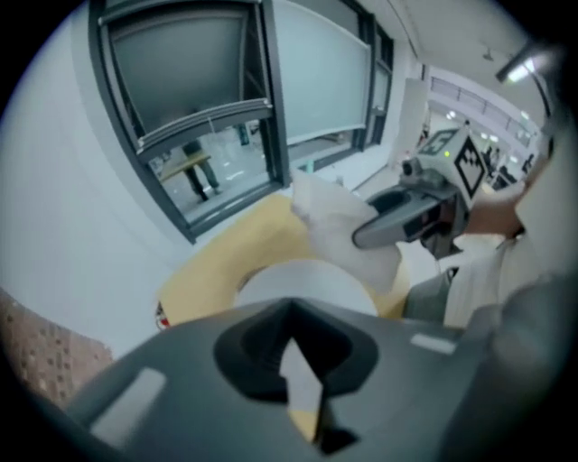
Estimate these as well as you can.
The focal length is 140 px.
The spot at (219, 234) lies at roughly 463mm from the camera.
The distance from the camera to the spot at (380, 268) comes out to 143mm.
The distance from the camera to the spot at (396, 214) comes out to 120mm.
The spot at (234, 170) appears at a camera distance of 2266mm.
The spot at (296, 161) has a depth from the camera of 1571mm.
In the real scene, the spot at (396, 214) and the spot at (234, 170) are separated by 2674mm, point to point.
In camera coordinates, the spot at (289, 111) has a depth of 899mm.
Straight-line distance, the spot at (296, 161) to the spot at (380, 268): 1693mm.
